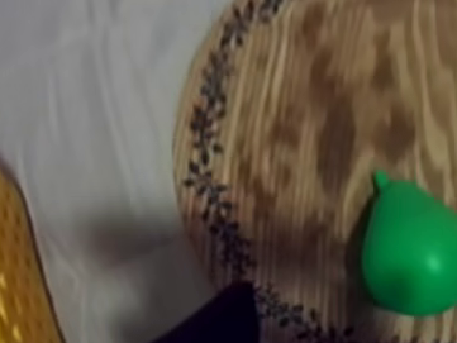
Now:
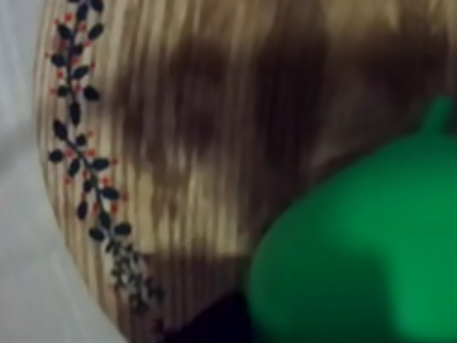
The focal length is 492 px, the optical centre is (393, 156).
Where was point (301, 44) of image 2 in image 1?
[345, 131]
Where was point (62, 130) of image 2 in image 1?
[195, 168]
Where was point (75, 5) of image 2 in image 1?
[209, 97]
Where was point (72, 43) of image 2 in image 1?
[206, 118]
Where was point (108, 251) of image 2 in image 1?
[221, 239]
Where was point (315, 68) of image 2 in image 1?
[352, 143]
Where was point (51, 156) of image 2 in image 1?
[185, 182]
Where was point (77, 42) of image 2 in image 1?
[210, 118]
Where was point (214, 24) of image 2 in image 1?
[298, 118]
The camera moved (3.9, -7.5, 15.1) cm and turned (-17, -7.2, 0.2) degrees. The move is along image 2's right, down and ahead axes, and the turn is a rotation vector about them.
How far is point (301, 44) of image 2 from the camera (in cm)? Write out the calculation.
Same point in image 1: (345, 131)
Lens distortion: small
Without the rotation = (345, 131) rotated by (17, 7.2, -0.2) degrees = (406, -22)
Shift in x = 406 - 301 = 105 px
Pixels from centre = 406 - 393 = 13 px
Depth = (focal length × move right - pixels from centre × move ahead) / shift = (492 × 3.9 - 13 × 15.1) / 105 = (1918.8 - 196.3) / 105 = 1722.5 / 105 = 16.4 cm
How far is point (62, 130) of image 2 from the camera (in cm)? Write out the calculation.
Same point in image 1: (195, 168)
Lens distortion: too large to triangulate
Estimated depth ≈ 16.3 cm
